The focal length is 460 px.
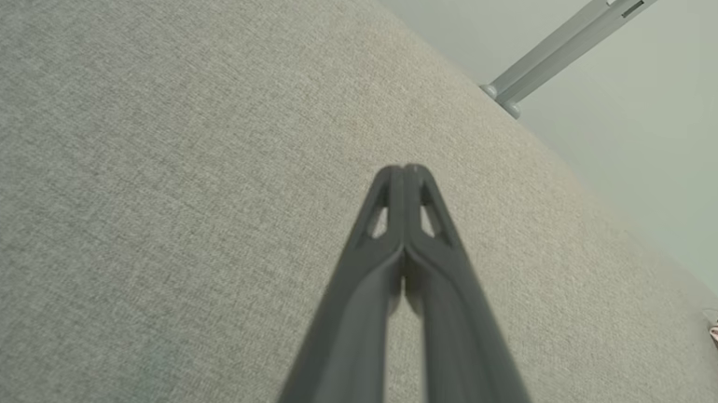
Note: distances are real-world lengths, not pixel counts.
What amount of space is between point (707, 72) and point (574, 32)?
222 mm

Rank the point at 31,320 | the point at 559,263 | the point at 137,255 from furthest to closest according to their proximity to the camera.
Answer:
the point at 559,263 > the point at 137,255 > the point at 31,320

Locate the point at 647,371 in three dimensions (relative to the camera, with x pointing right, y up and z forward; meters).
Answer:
(0.215, -0.127, 0.335)

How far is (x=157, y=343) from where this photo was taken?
6.25 inches

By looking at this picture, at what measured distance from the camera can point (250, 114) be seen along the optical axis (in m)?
0.221

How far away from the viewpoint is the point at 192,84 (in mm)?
210

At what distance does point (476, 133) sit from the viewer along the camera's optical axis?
35.1 centimetres

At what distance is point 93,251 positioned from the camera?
0.158 metres

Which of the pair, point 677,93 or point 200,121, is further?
point 677,93

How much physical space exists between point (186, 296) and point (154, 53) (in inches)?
4.38

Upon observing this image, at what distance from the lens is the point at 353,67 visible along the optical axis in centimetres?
29.4

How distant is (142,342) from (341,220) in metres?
0.099

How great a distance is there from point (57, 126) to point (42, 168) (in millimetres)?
19

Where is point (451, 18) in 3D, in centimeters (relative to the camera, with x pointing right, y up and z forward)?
(14.7, 28.8, 68.5)

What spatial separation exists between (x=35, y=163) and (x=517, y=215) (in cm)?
27.8

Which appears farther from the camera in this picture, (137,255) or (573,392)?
(573,392)

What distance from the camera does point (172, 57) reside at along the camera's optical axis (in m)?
0.211

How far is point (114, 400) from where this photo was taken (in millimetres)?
147

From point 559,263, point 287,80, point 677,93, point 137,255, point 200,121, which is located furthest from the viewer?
point 677,93

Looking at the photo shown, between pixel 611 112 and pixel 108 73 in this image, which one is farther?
pixel 611 112

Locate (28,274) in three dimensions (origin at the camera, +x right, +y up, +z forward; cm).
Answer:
(-10.0, -2.2, 14.6)

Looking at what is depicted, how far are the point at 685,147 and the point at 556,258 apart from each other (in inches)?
25.06

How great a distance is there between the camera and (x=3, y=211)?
0.148 meters
